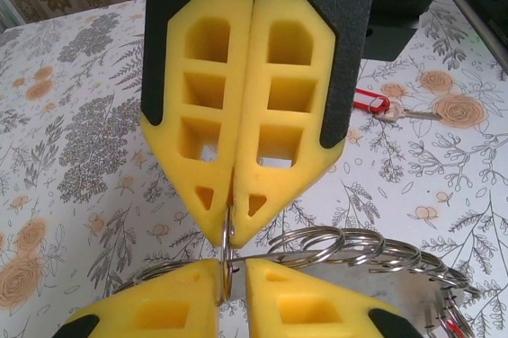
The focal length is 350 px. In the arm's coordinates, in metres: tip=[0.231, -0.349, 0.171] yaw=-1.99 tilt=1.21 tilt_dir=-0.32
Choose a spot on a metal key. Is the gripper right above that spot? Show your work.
Metal key: at (396, 111)
Where the gripper would land: below the picture
Offset right in the picture ≈ 0.114 m
Offset up in the picture ≈ 0.194 m
Picture right, in the arm's axes = (cos(yaw), sin(yaw)) = (cos(-1.99), sin(-1.99)) = (-0.407, -0.913)
Picture up, in the arm's axes = (-sin(yaw), cos(yaw)) = (0.913, -0.407)
Move = offset right × picture right + offset up × picture up = 0.114 × (-0.407, -0.913) + 0.194 × (0.913, -0.407) = (0.131, -0.183) m
Goal = tip + move = (0.231, -0.349) + (0.131, -0.183) = (0.362, -0.532) m
Length of the move = √(0.131² + (-0.183)²) = 0.225 m
Lined up (within 0.02 m)? 0.225 ≥ 0.02, so no
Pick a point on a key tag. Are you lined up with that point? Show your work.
Key tag: at (372, 102)
Where the gripper would land: below the picture
Offset right in the picture ≈ 0.097 m
Offset up in the picture ≈ 0.209 m
Picture right, in the arm's axes = (cos(yaw), sin(yaw)) = (cos(-1.99), sin(-1.99)) = (-0.407, -0.913)
Picture up, in the arm's axes = (-sin(yaw), cos(yaw)) = (0.913, -0.407)
Move = offset right × picture right + offset up × picture up = 0.097 × (-0.407, -0.913) + 0.209 × (0.913, -0.407) = (0.151, -0.174) m
Goal = tip + move = (0.231, -0.349) + (0.151, -0.174) = (0.382, -0.523) m
Length of the move = √(0.151² + (-0.174)²) = 0.230 m
Lined up (within 0.02 m)? 0.230 ≥ 0.02, so no
